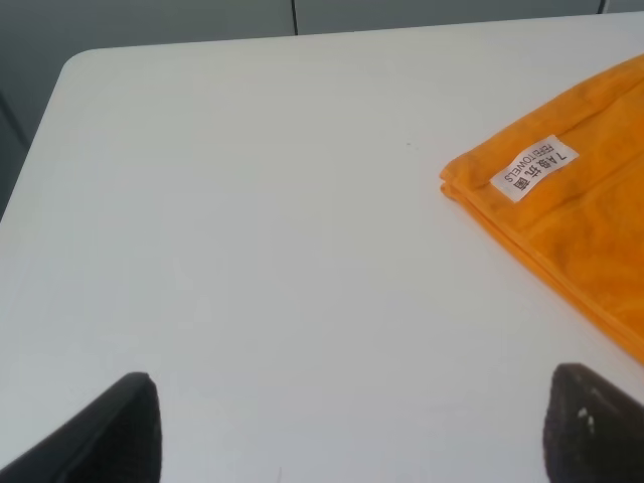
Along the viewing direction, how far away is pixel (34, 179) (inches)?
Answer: about 21.5 in
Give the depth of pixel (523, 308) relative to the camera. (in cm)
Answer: about 44.1 cm
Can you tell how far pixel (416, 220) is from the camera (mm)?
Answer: about 496 mm
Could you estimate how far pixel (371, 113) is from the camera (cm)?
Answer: about 57.8 cm
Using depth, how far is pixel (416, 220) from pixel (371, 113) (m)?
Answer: about 0.136 m
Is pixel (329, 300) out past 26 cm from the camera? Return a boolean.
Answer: true
